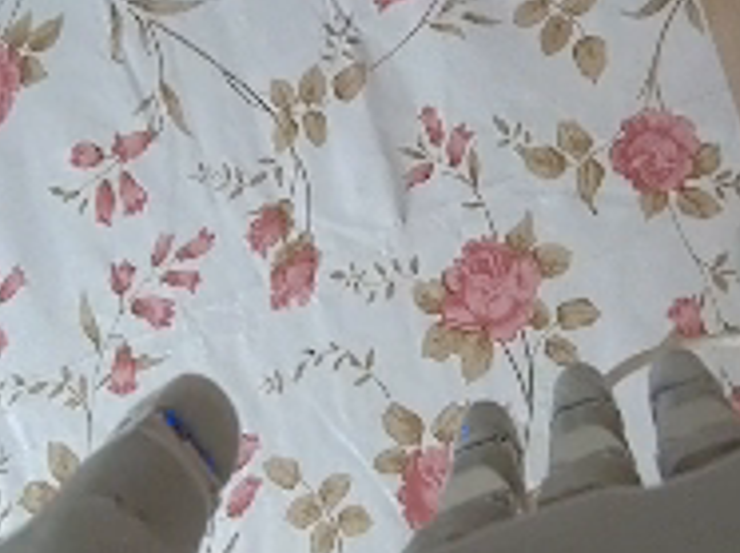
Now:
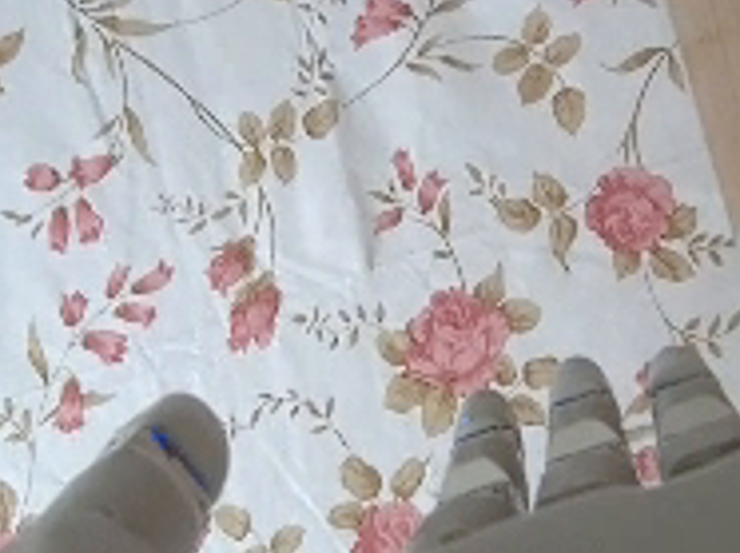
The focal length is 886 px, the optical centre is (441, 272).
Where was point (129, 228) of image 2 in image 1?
[171, 198]
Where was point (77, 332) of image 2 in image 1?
[126, 299]
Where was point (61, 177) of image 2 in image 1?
[104, 153]
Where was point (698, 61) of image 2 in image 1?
[715, 1]
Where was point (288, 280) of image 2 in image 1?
[325, 238]
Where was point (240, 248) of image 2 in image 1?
[277, 211]
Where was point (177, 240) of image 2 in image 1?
[216, 207]
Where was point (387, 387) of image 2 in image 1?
[425, 336]
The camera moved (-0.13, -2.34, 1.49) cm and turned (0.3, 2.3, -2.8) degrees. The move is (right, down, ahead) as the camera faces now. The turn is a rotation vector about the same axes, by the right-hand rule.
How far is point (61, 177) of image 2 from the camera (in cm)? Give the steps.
Match in image 1: (104, 153)
Lens distortion: small, but non-square pixels can throw off triangulation
Depth by eye ≈ 53.1 cm
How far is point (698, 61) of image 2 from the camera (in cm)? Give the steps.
Match in image 1: (715, 1)
Lens distortion: small, but non-square pixels can throw off triangulation
Depth by eye ≈ 46.9 cm
